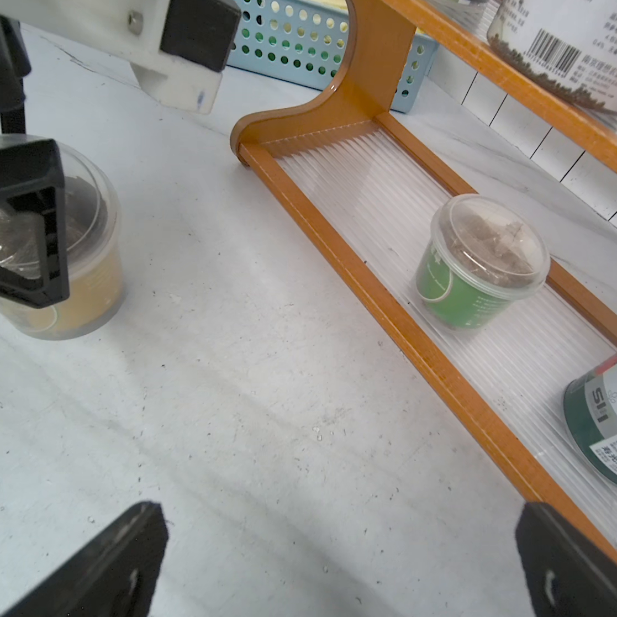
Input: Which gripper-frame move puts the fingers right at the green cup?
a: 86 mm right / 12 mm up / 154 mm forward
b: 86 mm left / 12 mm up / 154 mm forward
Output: a
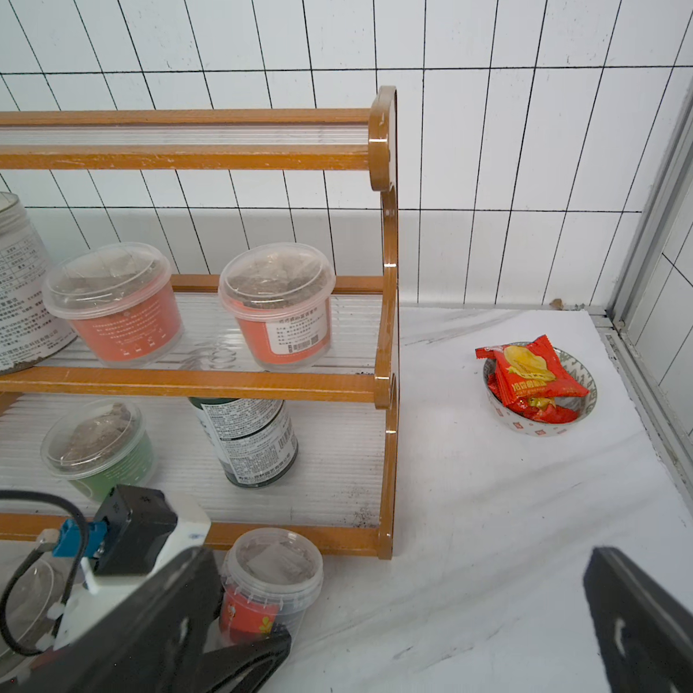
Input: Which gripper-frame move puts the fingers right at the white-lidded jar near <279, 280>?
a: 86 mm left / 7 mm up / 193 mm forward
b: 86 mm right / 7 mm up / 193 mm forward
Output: a
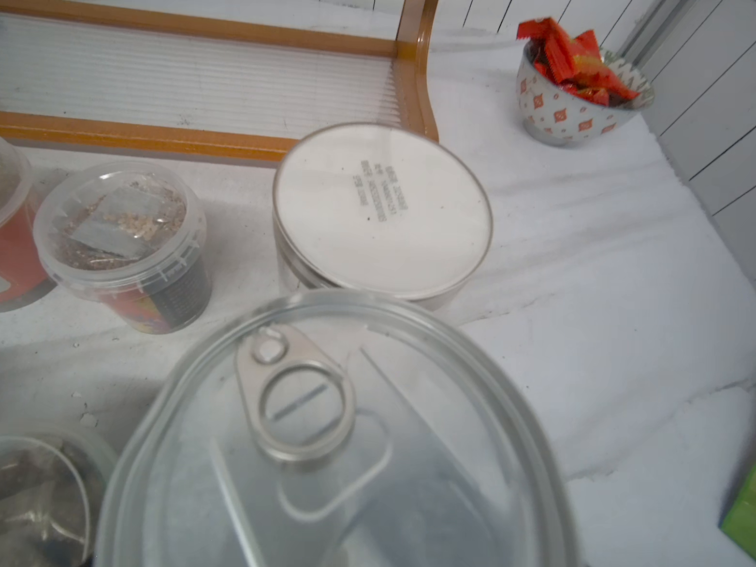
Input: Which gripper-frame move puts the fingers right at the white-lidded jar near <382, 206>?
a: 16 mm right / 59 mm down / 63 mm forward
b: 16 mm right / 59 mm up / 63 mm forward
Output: b
